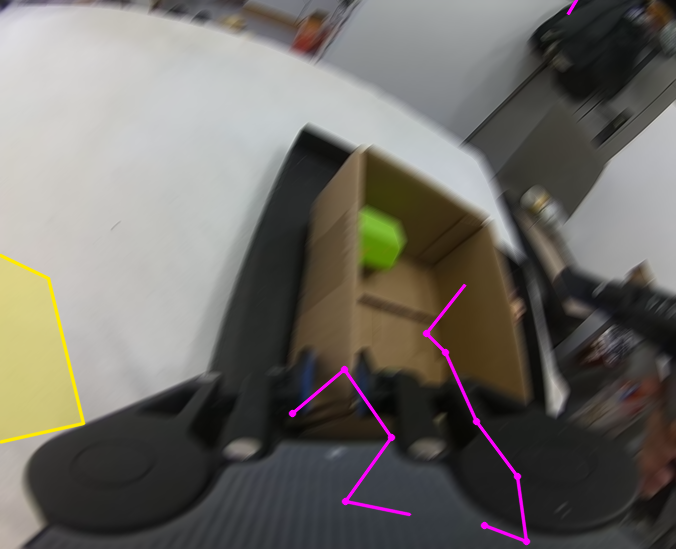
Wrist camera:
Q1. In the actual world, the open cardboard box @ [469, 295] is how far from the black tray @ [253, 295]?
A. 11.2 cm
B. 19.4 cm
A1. B

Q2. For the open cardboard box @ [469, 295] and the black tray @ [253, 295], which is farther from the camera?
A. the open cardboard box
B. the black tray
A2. A

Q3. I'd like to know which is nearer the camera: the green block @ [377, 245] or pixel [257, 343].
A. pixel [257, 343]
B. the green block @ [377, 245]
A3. A

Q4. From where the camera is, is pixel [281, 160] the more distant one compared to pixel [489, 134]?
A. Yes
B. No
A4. B

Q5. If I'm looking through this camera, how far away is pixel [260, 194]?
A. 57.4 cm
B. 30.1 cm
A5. B

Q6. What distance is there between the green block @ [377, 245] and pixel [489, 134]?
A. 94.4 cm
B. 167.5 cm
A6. B

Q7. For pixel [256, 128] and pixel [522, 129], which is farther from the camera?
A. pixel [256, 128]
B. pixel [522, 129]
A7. B

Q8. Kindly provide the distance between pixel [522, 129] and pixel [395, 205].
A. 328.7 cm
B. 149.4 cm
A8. B

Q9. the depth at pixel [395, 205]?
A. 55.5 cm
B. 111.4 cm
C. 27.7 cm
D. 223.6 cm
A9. C

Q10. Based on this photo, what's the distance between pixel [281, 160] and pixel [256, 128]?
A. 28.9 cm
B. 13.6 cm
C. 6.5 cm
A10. C

